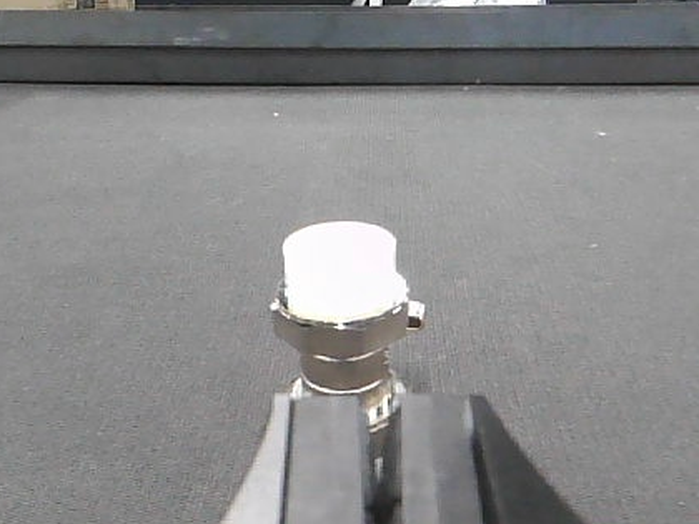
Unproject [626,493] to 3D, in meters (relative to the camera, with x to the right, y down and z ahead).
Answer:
(0.102, 0.085, 0.305)

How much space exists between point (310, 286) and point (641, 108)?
56.7 cm

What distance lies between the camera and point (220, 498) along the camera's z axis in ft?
1.042

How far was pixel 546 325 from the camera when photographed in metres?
0.419

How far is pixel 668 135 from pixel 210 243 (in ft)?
1.352

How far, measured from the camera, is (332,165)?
65.6cm

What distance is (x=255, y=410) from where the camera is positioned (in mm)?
358

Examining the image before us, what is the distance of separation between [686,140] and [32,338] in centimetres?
53.1

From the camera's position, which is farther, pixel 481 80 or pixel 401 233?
pixel 481 80

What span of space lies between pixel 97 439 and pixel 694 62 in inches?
30.75

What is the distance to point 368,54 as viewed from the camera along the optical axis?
911 mm

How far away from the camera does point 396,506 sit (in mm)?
90

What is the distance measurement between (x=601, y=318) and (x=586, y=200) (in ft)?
0.555

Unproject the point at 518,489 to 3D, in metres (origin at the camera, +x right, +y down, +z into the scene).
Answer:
(0.018, 0.025, 0.090)

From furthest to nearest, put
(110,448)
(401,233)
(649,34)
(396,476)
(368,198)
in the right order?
(649,34) > (368,198) > (401,233) > (110,448) > (396,476)

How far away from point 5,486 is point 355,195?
332 millimetres

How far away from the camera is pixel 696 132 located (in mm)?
705

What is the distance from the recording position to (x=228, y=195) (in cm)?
60.3

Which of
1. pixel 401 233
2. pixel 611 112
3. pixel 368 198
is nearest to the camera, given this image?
pixel 401 233

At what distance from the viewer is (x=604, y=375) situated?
0.377m

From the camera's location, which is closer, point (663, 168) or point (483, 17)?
point (663, 168)

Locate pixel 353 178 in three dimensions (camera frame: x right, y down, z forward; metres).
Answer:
(0.003, -0.064, 0.627)

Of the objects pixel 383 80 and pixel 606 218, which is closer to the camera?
pixel 606 218
